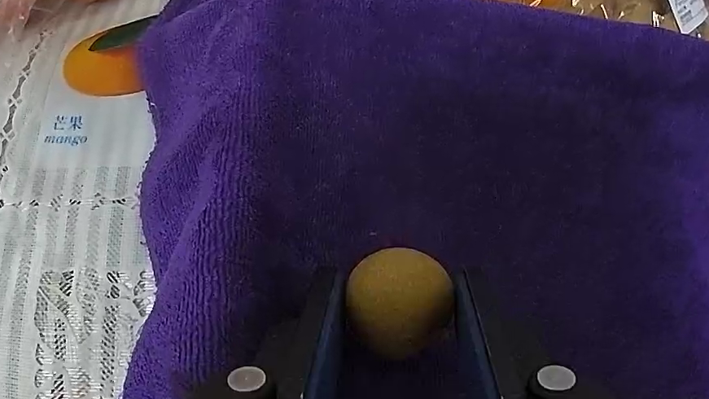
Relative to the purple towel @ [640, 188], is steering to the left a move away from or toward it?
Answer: Away from
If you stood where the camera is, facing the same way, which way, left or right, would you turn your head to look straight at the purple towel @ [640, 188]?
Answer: Right
